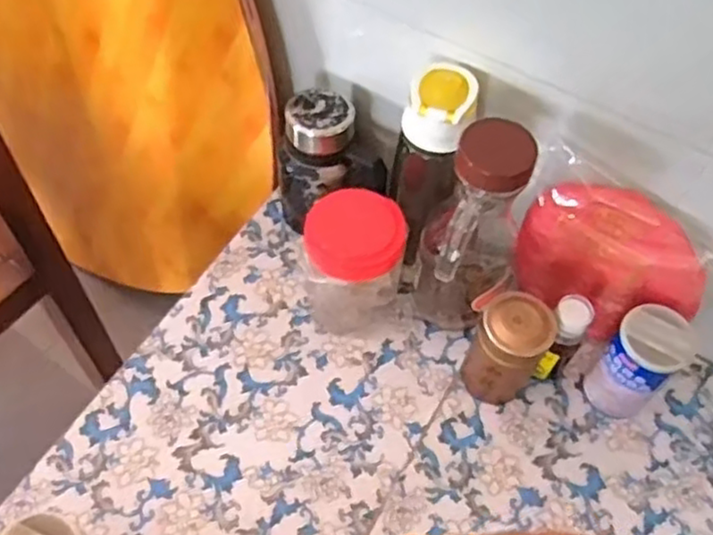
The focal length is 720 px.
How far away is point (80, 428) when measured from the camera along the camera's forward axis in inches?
27.31

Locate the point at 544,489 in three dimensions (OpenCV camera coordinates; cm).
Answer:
(17.7, 20.9, 68.2)

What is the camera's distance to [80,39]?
0.86 m

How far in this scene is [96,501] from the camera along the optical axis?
0.66 meters

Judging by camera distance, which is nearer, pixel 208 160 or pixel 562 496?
pixel 562 496

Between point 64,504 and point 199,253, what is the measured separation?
1.675 feet

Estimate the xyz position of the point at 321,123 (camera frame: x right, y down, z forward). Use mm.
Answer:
(-34, -141, 704)

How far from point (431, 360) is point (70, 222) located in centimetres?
76.7

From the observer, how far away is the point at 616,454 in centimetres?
70.3

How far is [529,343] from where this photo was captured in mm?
642

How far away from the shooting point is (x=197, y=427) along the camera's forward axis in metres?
0.70

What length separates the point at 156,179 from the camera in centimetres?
100.2

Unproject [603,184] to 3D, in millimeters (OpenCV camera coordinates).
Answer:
(221, -74, 648)

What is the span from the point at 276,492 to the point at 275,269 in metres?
0.24

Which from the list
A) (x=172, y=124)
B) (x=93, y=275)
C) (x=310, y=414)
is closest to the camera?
(x=310, y=414)

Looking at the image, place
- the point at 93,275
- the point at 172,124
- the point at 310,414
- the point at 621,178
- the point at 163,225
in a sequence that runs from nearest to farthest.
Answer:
the point at 621,178
the point at 310,414
the point at 172,124
the point at 163,225
the point at 93,275

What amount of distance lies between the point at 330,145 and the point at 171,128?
0.836 ft

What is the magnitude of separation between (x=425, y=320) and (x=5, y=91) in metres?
0.69

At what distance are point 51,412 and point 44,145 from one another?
46.2 centimetres

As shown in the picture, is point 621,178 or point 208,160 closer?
point 621,178

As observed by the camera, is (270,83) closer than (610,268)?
No

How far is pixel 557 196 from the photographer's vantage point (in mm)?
678

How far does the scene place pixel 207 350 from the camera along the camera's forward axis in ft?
2.45
